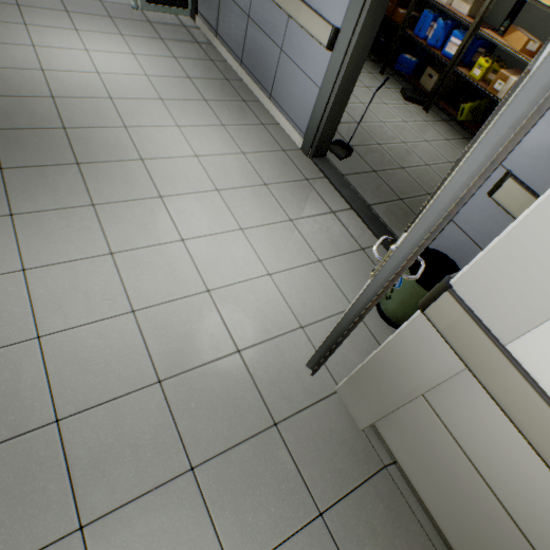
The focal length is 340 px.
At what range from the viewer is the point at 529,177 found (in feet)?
6.85

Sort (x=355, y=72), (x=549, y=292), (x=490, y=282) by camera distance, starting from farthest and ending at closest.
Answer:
(x=355, y=72) > (x=490, y=282) > (x=549, y=292)

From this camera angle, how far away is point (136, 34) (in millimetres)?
4612

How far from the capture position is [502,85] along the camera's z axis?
4696mm

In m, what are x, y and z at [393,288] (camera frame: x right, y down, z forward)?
(0.88, 0.11, 2.48)

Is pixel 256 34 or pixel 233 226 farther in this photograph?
pixel 256 34

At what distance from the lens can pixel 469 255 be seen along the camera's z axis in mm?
2517

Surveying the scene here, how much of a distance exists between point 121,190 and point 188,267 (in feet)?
2.99

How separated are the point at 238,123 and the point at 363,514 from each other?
3788 mm

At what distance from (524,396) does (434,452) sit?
2.16ft

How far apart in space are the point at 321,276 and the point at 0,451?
2181 millimetres

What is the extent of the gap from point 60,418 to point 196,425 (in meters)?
0.66

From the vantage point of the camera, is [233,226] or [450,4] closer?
[233,226]

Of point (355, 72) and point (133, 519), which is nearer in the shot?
point (133, 519)

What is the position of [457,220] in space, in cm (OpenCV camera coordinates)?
(138, -40, 254)

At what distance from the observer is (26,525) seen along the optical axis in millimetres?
1410

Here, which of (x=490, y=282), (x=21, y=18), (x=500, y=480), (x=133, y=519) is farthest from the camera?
(x=21, y=18)

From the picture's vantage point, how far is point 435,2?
5230 millimetres

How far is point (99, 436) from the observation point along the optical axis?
5.51 feet

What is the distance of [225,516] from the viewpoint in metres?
1.59

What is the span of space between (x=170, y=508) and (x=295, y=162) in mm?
3241

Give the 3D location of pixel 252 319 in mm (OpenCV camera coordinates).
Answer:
(-155, 318, 2330)

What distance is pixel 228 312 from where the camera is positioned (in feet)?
7.61
